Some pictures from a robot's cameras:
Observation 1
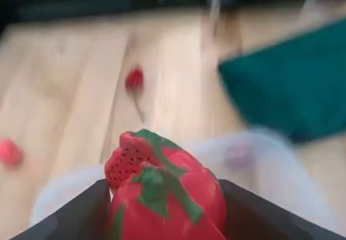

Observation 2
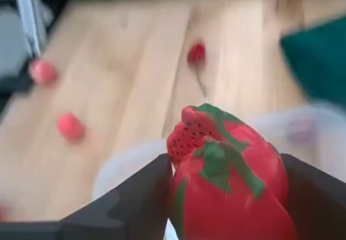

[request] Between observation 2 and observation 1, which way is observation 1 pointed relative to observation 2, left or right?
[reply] Right.
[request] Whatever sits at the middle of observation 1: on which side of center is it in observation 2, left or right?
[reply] Right.
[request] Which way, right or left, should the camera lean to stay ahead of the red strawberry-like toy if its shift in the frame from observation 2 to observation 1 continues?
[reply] Left.
